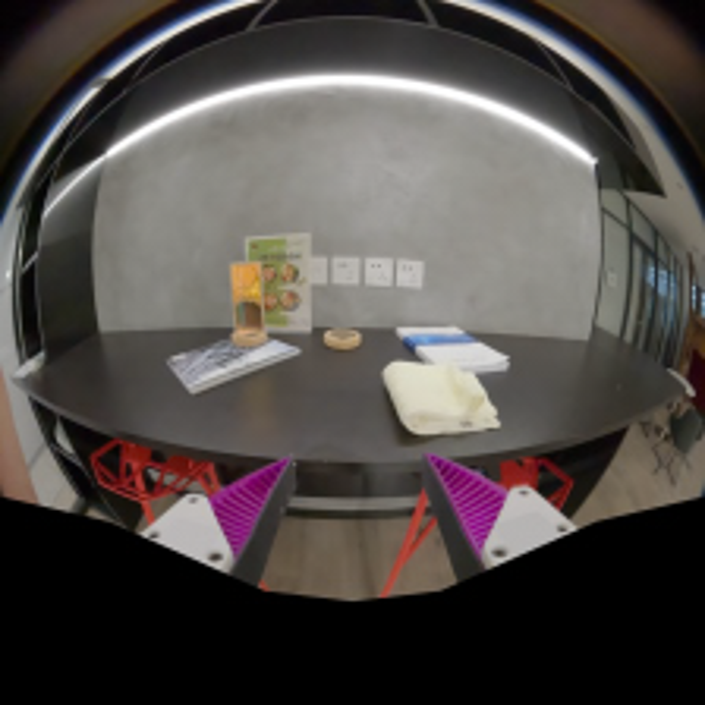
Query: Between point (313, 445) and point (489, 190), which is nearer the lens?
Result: Should be point (313, 445).
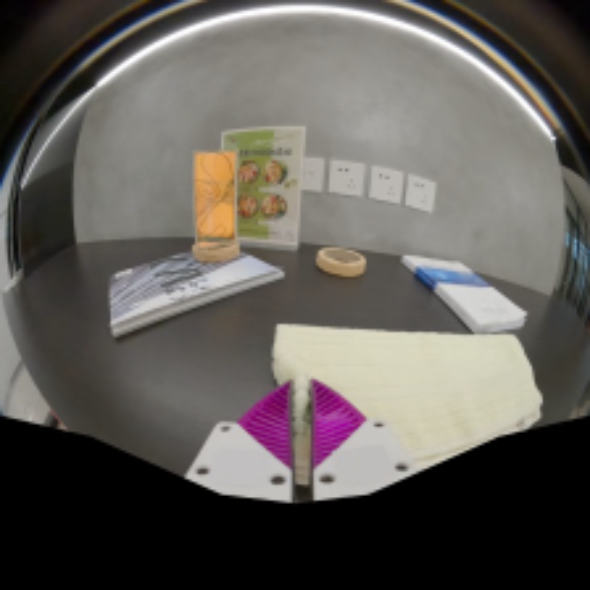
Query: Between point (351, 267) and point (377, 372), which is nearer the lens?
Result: Should be point (377, 372).
